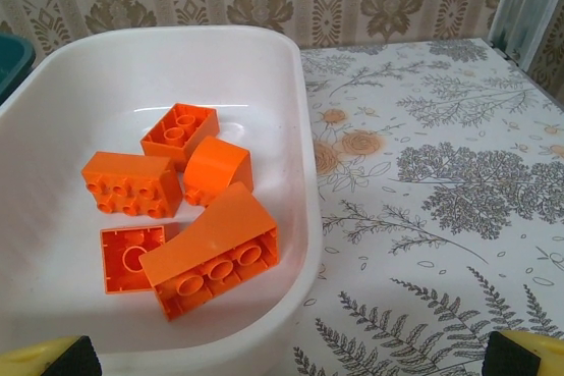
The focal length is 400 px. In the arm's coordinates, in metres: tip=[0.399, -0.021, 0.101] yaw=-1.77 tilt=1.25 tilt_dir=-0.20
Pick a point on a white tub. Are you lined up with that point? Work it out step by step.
White tub: pixel (31, 219)
Spot straight below the gripper: below the picture
Error right in the picture ≈ -0.144 m
Error up in the picture ≈ 0.111 m
Picture right, in the arm's axes = (cos(yaw), sin(yaw)) = (cos(-1.77), sin(-1.77)) = (-0.198, -0.980)
Picture up, in the arm's axes = (-sin(yaw), cos(yaw)) = (0.980, -0.198)
Move = error right · picture right + error up · picture up = -0.144 · (-0.198, -0.980) + 0.111 · (0.980, -0.198) = (0.137, 0.119) m
Goal = tip + move = (0.399, -0.021) + (0.137, 0.119) = (0.536, 0.098) m
Length of the move = √(0.137² + 0.119²) = 0.181 m
Lined up (within 0.02 m)? 0.181 ≥ 0.02, so no
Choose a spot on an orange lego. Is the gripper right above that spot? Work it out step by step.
Orange lego: pixel (229, 245)
Spot straight below the gripper: below the picture
Error right in the picture ≈ -0.028 m
Error up in the picture ≈ 0.077 m
Picture right, in the arm's axes = (cos(yaw), sin(yaw)) = (cos(-1.77), sin(-1.77)) = (-0.198, -0.980)
Picture up, in the arm's axes = (-sin(yaw), cos(yaw)) = (0.980, -0.198)
Move = error right · picture right + error up · picture up = -0.028 · (-0.198, -0.980) + 0.077 · (0.980, -0.198) = (0.081, 0.012) m
Goal = tip + move = (0.399, -0.021) + (0.081, 0.012) = (0.480, -0.009) m
Length of the move = √(0.081² + 0.012²) = 0.082 m
Lined up (within 0.02 m)? 0.082 ≥ 0.02, so no
